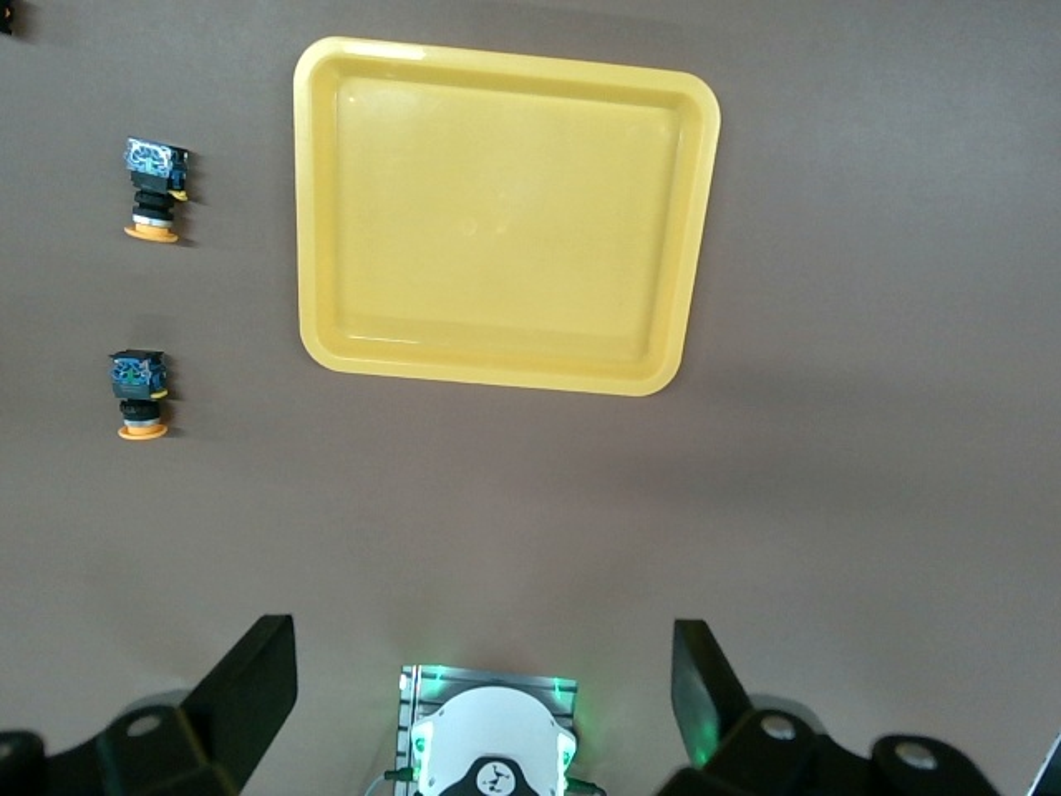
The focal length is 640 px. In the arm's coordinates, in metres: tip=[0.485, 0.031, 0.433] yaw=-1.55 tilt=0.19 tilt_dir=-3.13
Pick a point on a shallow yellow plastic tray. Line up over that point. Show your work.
Shallow yellow plastic tray: at (503, 208)
Going straight down, the gripper lands at: (517, 321)
Gap right in the image ~ -0.011 m
Gap up in the image ~ 0.099 m
Image right, in the arm's axes = (cos(yaw), sin(yaw)) = (cos(-1.55), sin(-1.55)) = (0.021, -1.000)
Image up, in the arm's axes = (-sin(yaw), cos(yaw)) = (1.000, 0.021)
Move = gap right * image right + gap up * image up = -0.011 * (0.021, -1.000) + 0.099 * (1.000, 0.021) = (0.099, 0.013) m
Target = tip + move = (0.485, 0.031) + (0.099, 0.013) = (0.584, 0.044) m
Length of the move = sqrt(0.099**2 + 0.013**2) = 0.100 m
Already lined up (within 0.02 m)? 0.100 >= 0.02, so no
